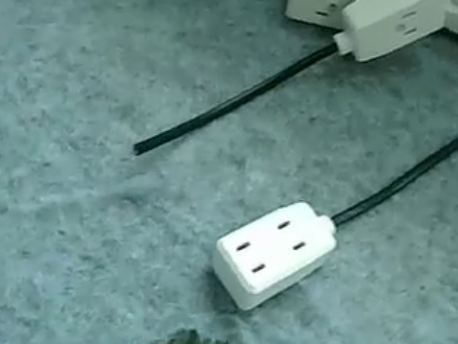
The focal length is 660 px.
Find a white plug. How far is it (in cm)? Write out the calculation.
Pixel: (259, 259)
Endpoints: (220, 281), (332, 223)
Span in pixels = √((332 - 220)² + (281 - 223)²) = 126 px
True span ≈ 5.0 cm
Depth = focal length · true span / span in pixels = 660 · 5.0 / 126 = 26.2 cm
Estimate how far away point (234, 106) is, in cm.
30.3
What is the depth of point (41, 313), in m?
0.258
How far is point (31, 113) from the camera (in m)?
0.290
